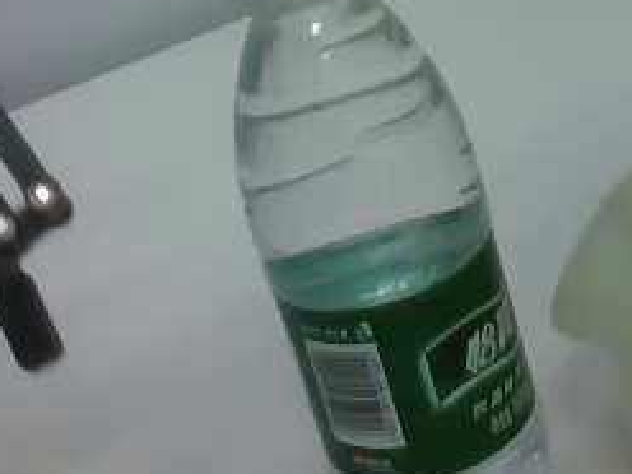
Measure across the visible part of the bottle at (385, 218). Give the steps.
Actual size ~ 5.8 cm
Edges: (262, 259), (482, 186)
Size in pixels = sqrt((482 - 262)**2 + (259 - 186)**2) = 232 px
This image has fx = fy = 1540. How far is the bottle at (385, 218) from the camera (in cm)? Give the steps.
Depth = focal length * actual size / size in pixels = 1540 * 5.8 / 232 = 38.5 cm
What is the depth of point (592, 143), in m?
0.614
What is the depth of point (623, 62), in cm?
68.0
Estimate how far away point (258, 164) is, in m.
0.377
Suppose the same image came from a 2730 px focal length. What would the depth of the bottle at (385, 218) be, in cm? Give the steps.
Depth = focal length * actual size / size in pixels = 2730 * 5.8 / 232 = 68.2 cm
